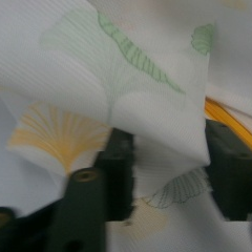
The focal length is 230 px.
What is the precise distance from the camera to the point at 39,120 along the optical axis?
0.13 metres

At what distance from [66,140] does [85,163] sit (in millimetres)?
17

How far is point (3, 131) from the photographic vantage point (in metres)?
0.13

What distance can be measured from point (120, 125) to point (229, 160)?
0.04 m

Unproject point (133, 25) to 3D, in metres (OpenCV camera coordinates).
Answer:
(0.005, -0.066, 0.149)

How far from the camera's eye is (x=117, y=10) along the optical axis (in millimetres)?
149

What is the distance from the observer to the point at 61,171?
109 millimetres

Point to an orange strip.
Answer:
(242, 137)

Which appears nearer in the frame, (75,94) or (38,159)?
(75,94)

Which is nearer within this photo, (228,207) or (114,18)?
(228,207)

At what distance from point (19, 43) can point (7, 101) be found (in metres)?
0.07

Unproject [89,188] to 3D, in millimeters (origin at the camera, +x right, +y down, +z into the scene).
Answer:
(-10, 18, 67)

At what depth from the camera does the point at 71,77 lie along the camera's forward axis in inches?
3.36

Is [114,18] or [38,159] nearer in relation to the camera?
[38,159]

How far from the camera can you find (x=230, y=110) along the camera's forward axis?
123 millimetres

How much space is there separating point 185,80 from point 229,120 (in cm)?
3.2

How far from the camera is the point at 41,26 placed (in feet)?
0.28

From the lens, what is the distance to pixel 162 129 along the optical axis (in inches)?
3.51
